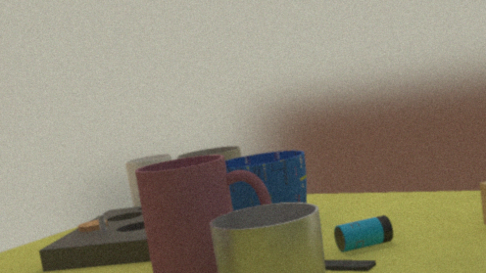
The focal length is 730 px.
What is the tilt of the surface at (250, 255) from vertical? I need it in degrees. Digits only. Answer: 1
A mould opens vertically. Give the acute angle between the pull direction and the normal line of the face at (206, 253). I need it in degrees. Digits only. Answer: 90
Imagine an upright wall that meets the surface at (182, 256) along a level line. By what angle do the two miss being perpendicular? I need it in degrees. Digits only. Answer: 90
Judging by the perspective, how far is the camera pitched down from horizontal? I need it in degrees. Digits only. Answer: 5
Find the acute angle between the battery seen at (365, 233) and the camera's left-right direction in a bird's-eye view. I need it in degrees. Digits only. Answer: 17
